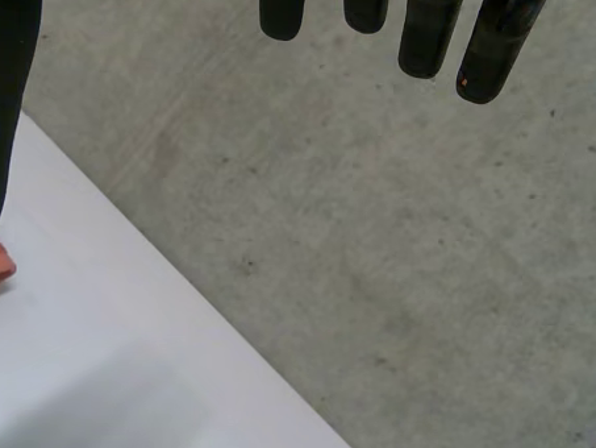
What's the depth to point (345,326) in m?

0.653

Depth to point (332,195), please. Use m.

0.637

Compute the norm of the vector from point (244,370) to point (584,376). Use m.

0.387

Range to point (428,237) in m?

0.621

Distance of point (584,376) from the lens in m?

0.605

the depth at point (244,370) in m?

0.614

